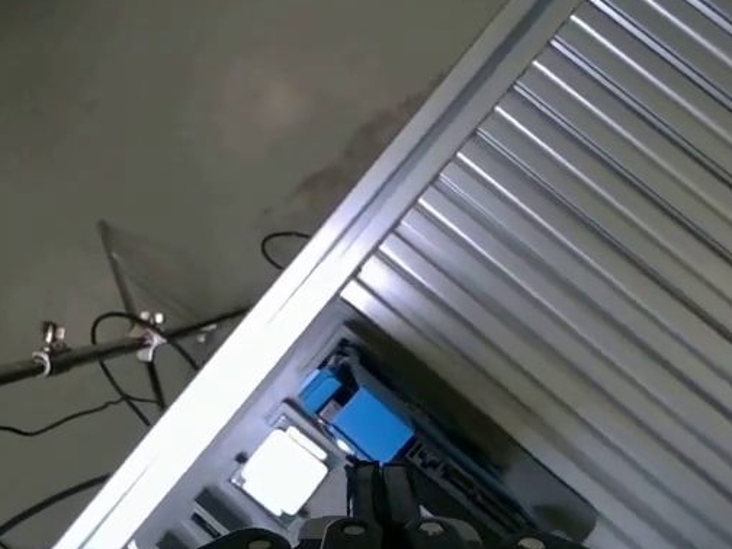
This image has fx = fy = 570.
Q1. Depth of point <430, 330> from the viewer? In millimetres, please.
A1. It's 376 mm away.

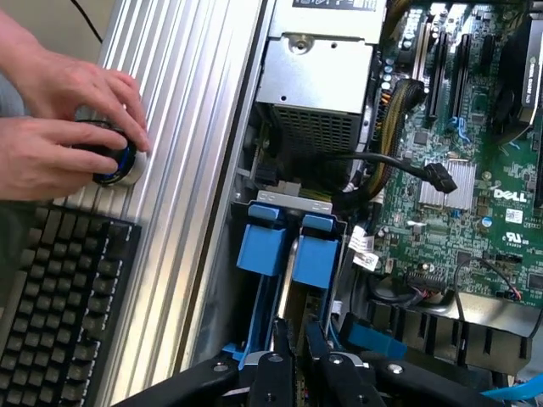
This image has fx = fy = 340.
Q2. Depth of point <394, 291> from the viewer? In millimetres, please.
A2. It's 310 mm away.

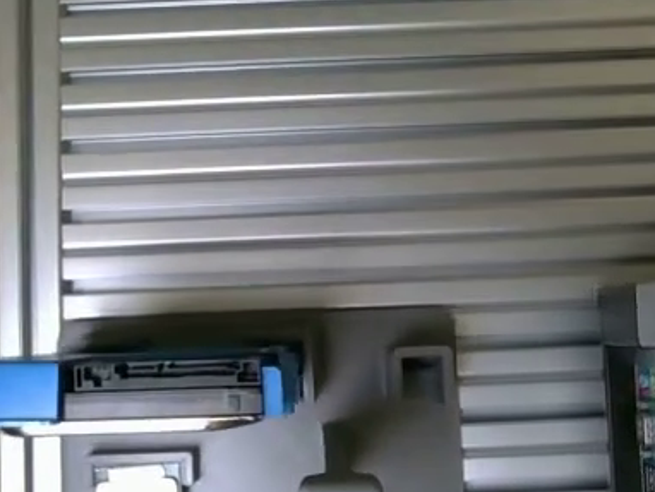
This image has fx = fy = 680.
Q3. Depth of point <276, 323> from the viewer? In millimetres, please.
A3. It's 374 mm away.

